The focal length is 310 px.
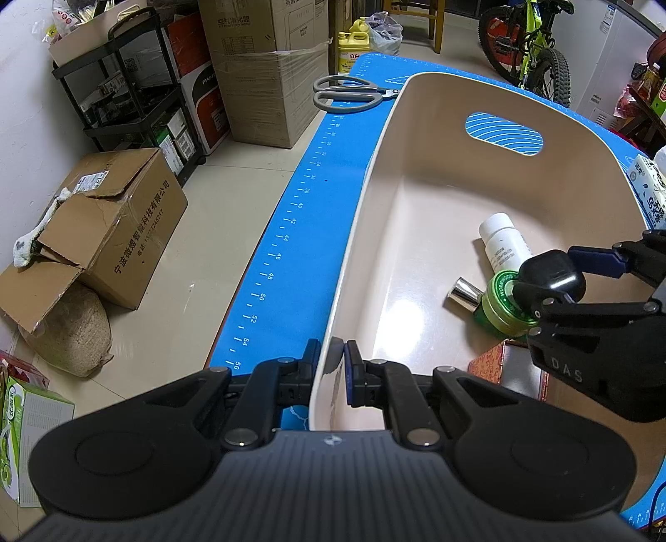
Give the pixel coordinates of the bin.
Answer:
(375, 175)

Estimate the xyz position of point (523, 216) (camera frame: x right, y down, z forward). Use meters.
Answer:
(0.204, -0.061, 0.290)

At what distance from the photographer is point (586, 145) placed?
0.203 metres

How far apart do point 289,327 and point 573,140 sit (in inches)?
12.42

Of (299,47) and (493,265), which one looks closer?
(493,265)

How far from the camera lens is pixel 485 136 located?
364mm

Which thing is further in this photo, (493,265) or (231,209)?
(231,209)

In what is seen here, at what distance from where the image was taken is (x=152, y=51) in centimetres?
63.3

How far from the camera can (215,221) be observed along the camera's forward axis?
880mm

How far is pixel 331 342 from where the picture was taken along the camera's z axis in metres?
0.112

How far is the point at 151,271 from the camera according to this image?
0.785 metres

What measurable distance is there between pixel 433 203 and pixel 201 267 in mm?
692

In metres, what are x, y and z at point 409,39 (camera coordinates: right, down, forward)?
(0.508, -1.583, 1.635)

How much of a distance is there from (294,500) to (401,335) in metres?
0.201

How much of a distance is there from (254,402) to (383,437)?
34mm

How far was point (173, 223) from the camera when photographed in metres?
0.856

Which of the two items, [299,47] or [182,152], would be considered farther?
[182,152]

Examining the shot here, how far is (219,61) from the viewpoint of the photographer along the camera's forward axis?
2.509ft
